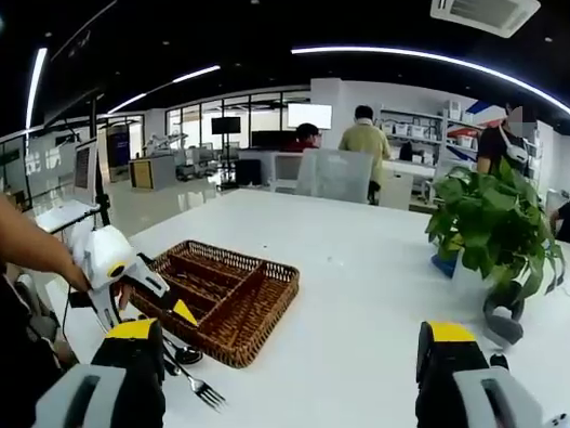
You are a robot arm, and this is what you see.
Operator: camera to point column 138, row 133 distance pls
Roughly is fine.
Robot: I'd estimate 556 cm.
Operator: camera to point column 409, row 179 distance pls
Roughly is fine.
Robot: I'd estimate 258 cm.
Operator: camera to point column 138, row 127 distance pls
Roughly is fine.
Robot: I'd estimate 552 cm.
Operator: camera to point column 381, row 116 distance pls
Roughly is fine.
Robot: I'd estimate 446 cm.
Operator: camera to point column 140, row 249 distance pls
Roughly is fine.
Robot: I'd estimate 65 cm.
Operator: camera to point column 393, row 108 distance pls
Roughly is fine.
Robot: I'd estimate 423 cm.
